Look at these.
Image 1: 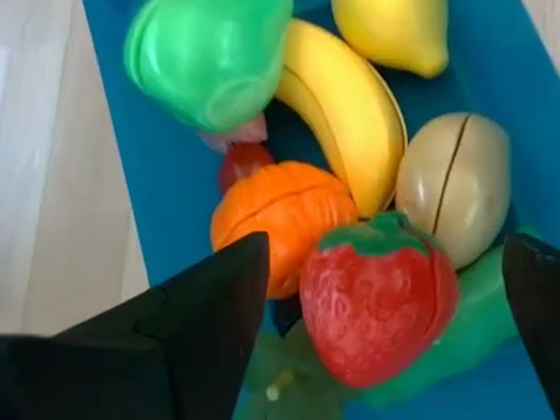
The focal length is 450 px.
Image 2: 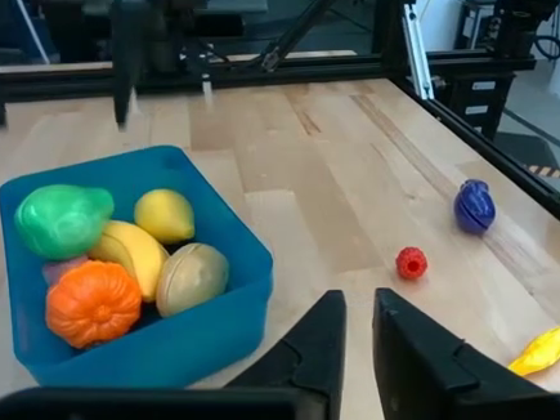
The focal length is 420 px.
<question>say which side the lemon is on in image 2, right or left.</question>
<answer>Left.</answer>
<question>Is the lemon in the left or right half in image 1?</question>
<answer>Right.</answer>
